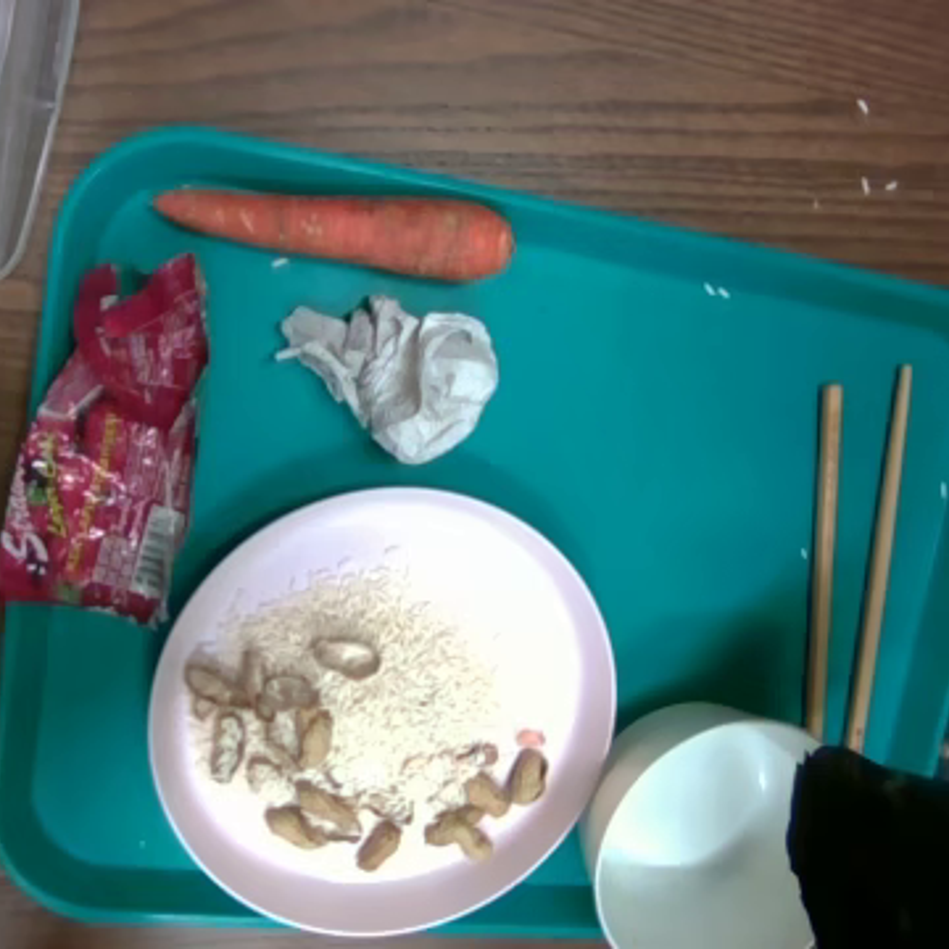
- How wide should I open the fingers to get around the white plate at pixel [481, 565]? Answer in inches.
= 7
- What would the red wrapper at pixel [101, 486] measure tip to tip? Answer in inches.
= 4
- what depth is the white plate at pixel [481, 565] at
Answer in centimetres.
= 34
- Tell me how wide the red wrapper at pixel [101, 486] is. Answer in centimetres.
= 5
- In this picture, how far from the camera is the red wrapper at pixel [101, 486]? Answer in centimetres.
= 30
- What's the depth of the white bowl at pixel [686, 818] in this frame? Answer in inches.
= 15
